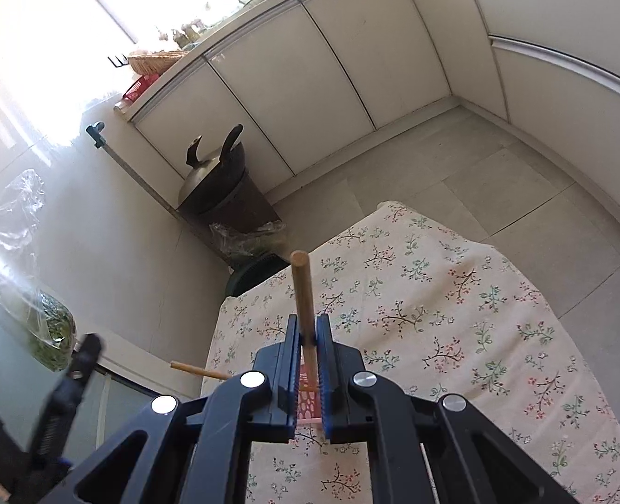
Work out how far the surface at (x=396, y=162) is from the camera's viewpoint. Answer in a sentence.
It's roughly 1.044 m from the lens.
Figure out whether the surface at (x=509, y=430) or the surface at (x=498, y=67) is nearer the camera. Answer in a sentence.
It looks like the surface at (x=509, y=430) is nearer.
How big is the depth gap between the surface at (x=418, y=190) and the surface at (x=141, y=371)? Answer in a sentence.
That's about 0.449 m.
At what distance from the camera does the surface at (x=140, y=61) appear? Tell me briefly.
Estimated at 0.762 m.
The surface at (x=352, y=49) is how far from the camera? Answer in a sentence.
The depth is 0.849 m.
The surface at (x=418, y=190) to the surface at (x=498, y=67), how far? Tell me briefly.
approx 0.510 m
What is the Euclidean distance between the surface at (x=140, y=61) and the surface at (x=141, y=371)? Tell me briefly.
Around 1.052 m.
